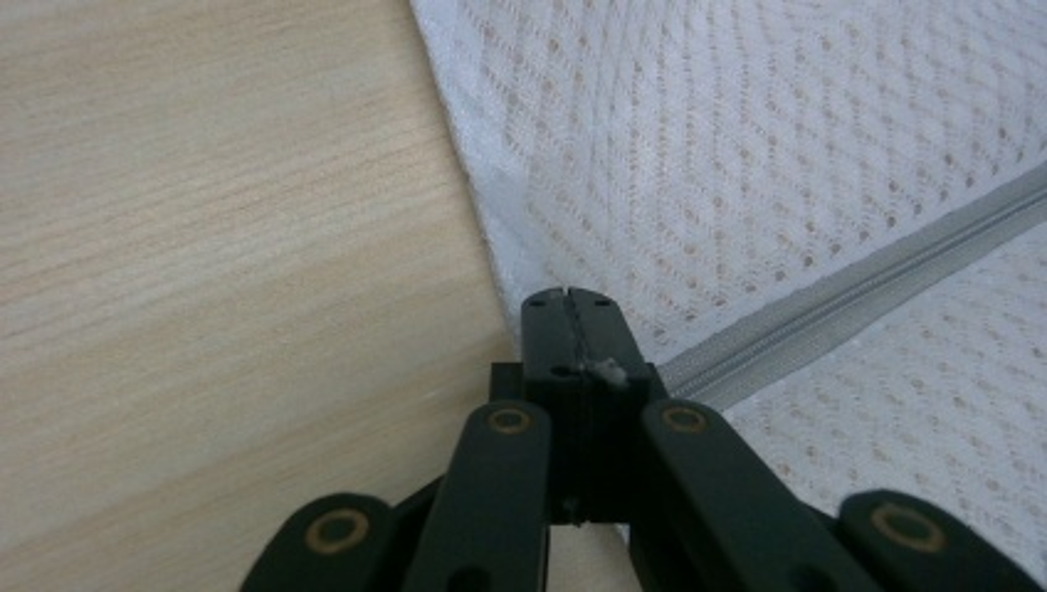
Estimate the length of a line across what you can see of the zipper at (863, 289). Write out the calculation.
Physical size ≈ 1.5 cm
Opposite edges: (851, 265), (879, 317)
Apparent size = √((879 - 851)² + (317 - 265)²) = 59 px
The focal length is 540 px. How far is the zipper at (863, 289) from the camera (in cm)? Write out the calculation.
Depth = focal length × physical size / apparent size = 540 × 1.5 / 59 = 13.7 cm
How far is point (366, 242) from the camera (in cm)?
10.8
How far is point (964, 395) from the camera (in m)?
0.14
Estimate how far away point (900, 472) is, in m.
0.13
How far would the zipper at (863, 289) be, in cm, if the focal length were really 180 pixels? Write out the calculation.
Depth = focal length × physical size / apparent size = 180 × 1.5 / 59 = 4.6 cm
